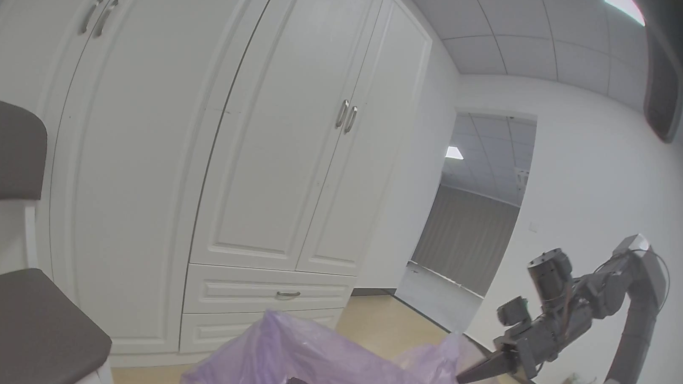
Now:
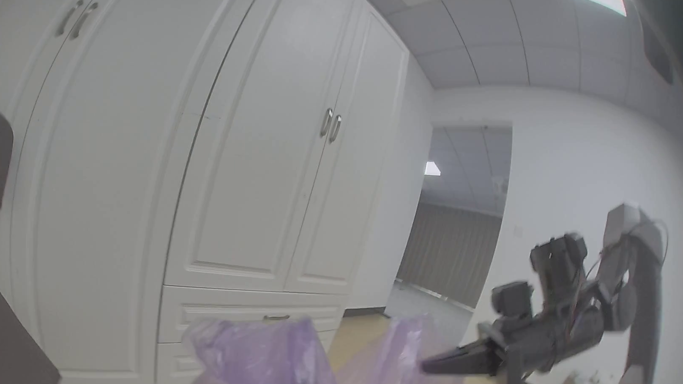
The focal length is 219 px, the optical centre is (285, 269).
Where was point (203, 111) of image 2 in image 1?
[224, 106]
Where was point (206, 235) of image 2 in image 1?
[227, 220]
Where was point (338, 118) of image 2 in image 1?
[354, 108]
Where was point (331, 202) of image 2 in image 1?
[343, 189]
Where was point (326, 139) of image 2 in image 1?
[342, 129]
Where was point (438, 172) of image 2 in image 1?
[460, 157]
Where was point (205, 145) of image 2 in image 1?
[227, 139]
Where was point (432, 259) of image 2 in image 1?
[449, 244]
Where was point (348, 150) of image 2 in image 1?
[363, 139]
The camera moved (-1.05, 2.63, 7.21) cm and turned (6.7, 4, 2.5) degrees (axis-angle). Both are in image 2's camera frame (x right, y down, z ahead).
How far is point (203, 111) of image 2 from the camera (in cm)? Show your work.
Match in image 1: (224, 106)
Lens distortion: too large to triangulate
Estimated depth: about 44.7 cm
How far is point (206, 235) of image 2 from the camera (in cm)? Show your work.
Match in image 1: (227, 220)
Lens distortion: small
Without the rotation = (227, 220) rotated by (-6.7, -4, -2.5) degrees = (210, 248)
Disparity in y = 248 - 235 = 13 px
Pixels from centre = 248 - 269 = -21 px
Depth = (focal length * move down - pixels from centre * move ahead) / disparity = (219 * 2.63 - (-21) * 7.21) / 13 = (575.97 - (-151.41)) / 13 = 727.38 / 13 = 56.0 cm
